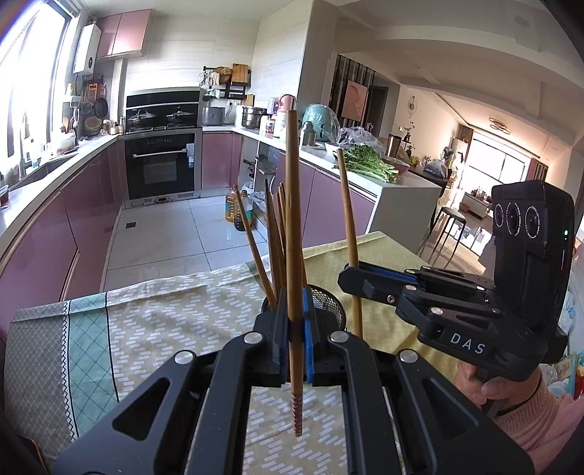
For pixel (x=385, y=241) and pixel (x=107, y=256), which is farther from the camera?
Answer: pixel (x=107, y=256)
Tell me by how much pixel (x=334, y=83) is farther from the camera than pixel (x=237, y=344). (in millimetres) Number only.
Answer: 2801
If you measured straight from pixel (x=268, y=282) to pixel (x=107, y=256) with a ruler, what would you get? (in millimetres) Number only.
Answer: 1660
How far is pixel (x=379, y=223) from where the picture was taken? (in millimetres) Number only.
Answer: 851
